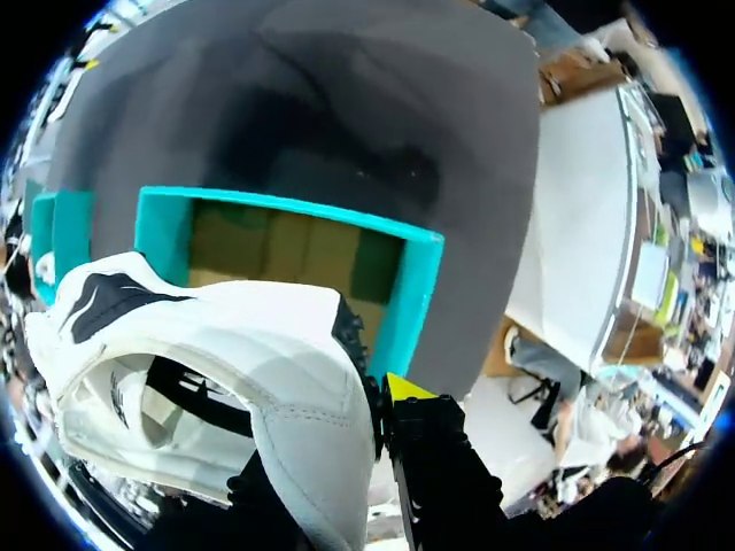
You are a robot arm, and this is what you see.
Q: is the point at (481,381) closer than 3000 mm to the camera
(yes/no)
A: yes
Q: is the point at (371,335) more distant from the lens than the point at (527,300)
(yes/no)
A: no
Q: What's the distance from my viewpoint to the point at (364,84)?
A: 303 mm
Q: Report the depth value at the point at (217,272).
A: 352 mm
Q: Say the depth of the point at (428,172).
A: 349 mm
Q: how far is it the point at (364,84) to the point at (527,300)
A: 1013 mm
Q: What's the distance between the point at (217,272) and the point at (481,381)?
A: 1539 mm
Q: Tell me how far into the scene the point at (291,83) sits, measured from the camera.
A: 292 mm
